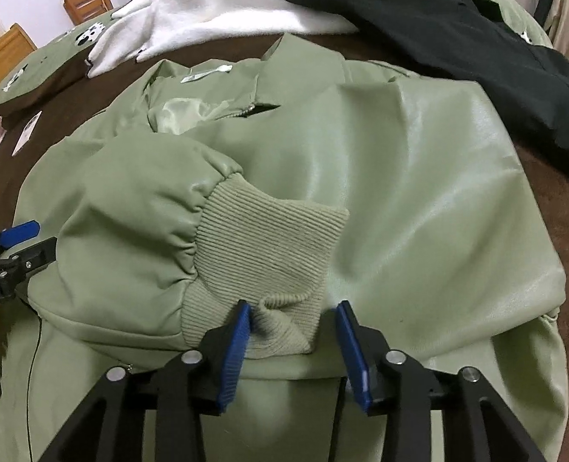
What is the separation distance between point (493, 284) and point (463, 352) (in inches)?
1.57

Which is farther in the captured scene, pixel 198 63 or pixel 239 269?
pixel 198 63

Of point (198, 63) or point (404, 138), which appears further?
point (198, 63)

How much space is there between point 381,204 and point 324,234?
4.7 centimetres

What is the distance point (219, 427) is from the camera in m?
0.102

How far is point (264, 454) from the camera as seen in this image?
9.3 cm

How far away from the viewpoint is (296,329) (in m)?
0.110

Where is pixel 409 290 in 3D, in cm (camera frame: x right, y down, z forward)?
(6.1, 2.9, 11.4)

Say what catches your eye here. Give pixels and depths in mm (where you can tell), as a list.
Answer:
- ribbed knit cuff (267, 238): 109 mm
- wooden chair (87, 1)

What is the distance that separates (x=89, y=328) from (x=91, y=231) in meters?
0.055

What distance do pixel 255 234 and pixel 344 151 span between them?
78mm

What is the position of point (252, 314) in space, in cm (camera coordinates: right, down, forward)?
(-1.4, 3.6, 10.9)

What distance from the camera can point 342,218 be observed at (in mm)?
109

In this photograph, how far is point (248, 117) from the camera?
0.174 metres

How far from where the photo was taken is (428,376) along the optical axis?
0.060m

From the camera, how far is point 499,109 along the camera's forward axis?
0.178 m

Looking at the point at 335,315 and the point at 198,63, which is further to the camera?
the point at 198,63

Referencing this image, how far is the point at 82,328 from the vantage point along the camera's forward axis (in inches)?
4.30
